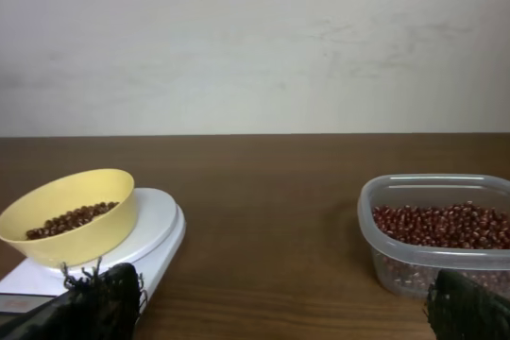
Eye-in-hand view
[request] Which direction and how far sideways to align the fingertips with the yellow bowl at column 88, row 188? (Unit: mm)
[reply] 235 mm to the left
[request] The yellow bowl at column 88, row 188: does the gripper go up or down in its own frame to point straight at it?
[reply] Down
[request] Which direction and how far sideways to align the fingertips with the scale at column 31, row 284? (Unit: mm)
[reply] 246 mm to the left
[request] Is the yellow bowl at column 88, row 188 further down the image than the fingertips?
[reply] No
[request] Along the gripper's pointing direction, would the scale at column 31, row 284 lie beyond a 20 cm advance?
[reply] No
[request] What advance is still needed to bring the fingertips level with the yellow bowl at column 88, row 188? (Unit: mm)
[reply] 240 mm
